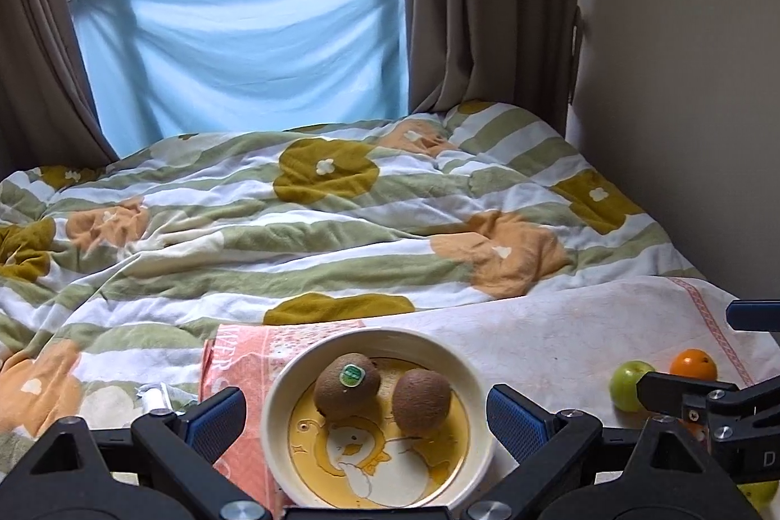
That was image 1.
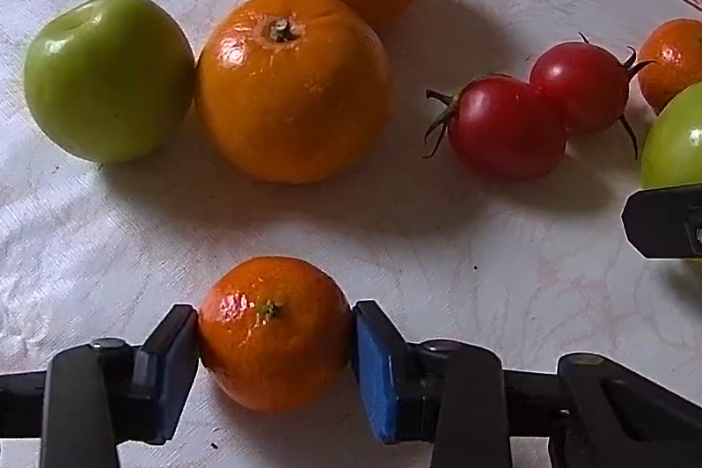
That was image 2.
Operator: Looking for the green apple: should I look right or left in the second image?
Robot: Left
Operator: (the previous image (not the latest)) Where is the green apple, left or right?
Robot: Right
